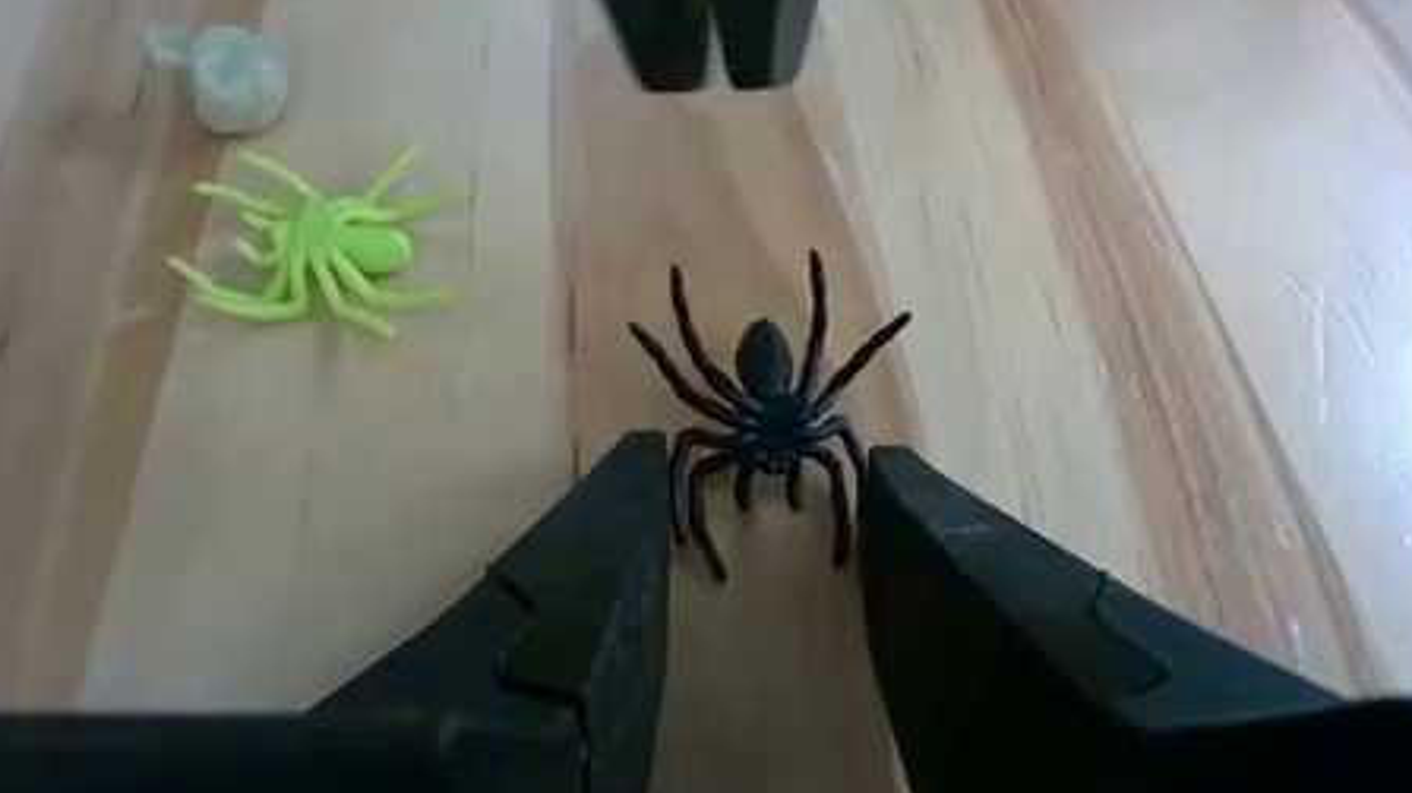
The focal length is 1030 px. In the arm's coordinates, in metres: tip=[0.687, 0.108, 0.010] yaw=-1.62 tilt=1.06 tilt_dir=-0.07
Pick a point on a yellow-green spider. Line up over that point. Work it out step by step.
Yellow-green spider: at (314, 257)
Where the gripper would land: (781, 513)
Offset right in the image ≈ -0.057 m
Offset up in the image ≈ 0.030 m
Image right, in the arm's axes = (cos(yaw), sin(yaw)) = (cos(-1.62), sin(-1.62)) = (-0.049, -0.999)
Image up, in the arm's axes = (-sin(yaw), cos(yaw)) = (0.999, -0.049)
Move = offset right × image right + offset up × image up = -0.057 × (-0.049, -0.999) + 0.030 × (0.999, -0.049) = (0.033, 0.055) m
New position = tip + move = (0.687, 0.108) + (0.033, 0.055) = (0.720, 0.163) m
Distance to move = √(0.033² + 0.055²) = 0.064 m
Lined up already (within 0.02 m)? 0.064 ≥ 0.02, so no
